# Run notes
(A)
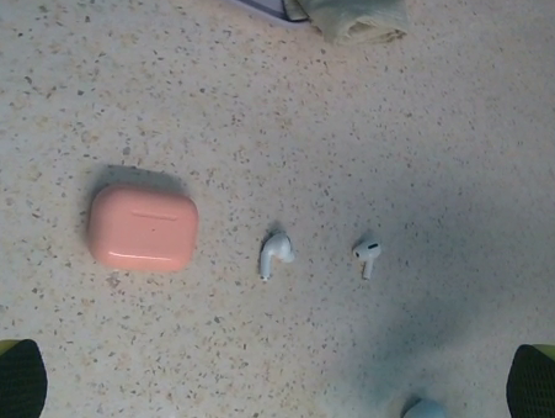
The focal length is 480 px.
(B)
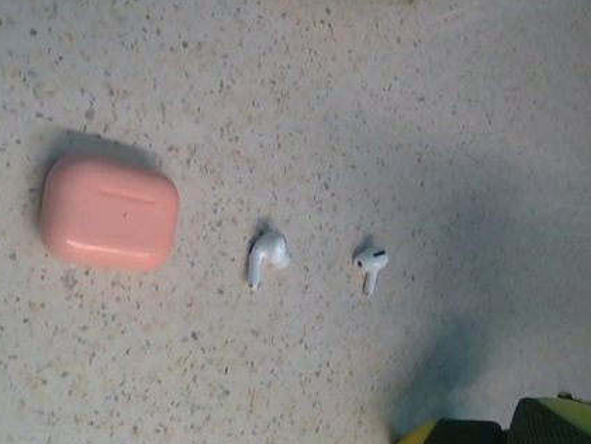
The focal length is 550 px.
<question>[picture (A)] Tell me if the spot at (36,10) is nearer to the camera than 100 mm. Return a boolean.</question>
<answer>false</answer>
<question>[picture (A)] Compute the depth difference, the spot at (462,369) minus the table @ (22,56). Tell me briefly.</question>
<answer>Roughly 238 mm farther from the camera.</answer>
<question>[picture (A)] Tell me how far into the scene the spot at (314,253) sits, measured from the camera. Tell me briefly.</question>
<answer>Close to 353 mm.</answer>
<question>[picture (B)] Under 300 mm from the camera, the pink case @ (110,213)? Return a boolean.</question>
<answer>true</answer>
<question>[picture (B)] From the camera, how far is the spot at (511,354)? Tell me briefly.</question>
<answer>518 mm, roughly.</answer>
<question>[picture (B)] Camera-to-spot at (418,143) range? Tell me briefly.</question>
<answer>406 mm.</answer>
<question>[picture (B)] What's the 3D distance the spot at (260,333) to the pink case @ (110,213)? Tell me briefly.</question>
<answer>About 121 mm apart.</answer>
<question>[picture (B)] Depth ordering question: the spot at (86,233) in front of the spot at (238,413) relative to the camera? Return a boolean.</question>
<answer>true</answer>
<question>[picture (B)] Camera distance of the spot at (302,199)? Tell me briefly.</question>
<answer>Close to 322 mm.</answer>
